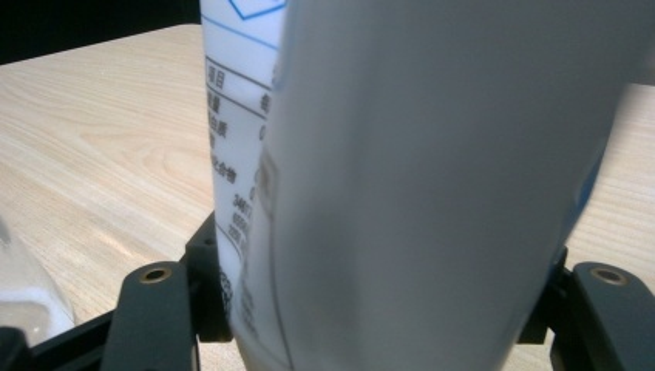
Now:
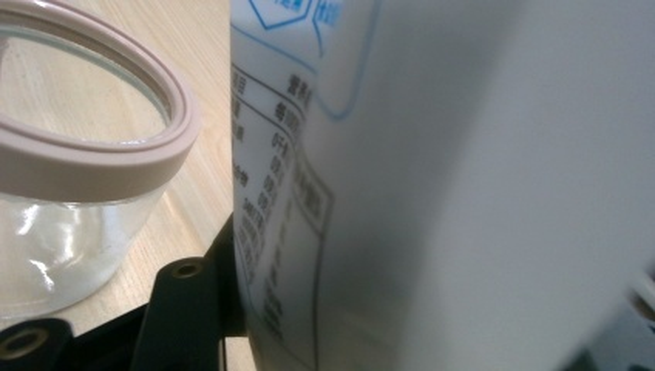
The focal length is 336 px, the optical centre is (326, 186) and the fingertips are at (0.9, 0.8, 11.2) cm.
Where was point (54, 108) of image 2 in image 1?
out of view
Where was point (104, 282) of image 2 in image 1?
out of view
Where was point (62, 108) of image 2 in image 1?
out of view
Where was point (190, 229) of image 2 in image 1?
[132, 244]
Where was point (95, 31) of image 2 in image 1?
out of view
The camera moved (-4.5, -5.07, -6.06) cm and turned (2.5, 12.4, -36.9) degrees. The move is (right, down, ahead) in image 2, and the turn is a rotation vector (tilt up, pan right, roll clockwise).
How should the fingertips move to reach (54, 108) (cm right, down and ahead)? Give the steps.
Match in image 1: out of view, so can't triangulate
Depth ≈ 19.2 cm
Right of the camera ≈ -15.7 cm
Down from the camera ≈ -4.5 cm
From the fingertips = (right, down, depth) - fingertips = (-15.7, -4.5, 19.2) - (0.9, 0.8, 11.2) = (-16.6, -5.3, 8.0) cm
If I closed now, would that point be between the fingertips? no
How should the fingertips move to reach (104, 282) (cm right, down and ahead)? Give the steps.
Match in image 1: out of view, so can't triangulate
Depth ≈ 14.8 cm
Right of the camera = (x - centre x) · depth / focal length = (104 - 326) · 14.8 / 336 = -9.8 cm
Down from the camera = (y - centre y) · depth / focal length = (282 - 186) · 14.8 / 336 = 4.2 cm
From the fingertips = (right, down, depth) - fingertips = (-9.8, 4.2, 14.8) - (0.9, 0.8, 11.2) = (-10.7, 3.4, 3.6) cm
If I closed now, would that point be between the fingertips? no
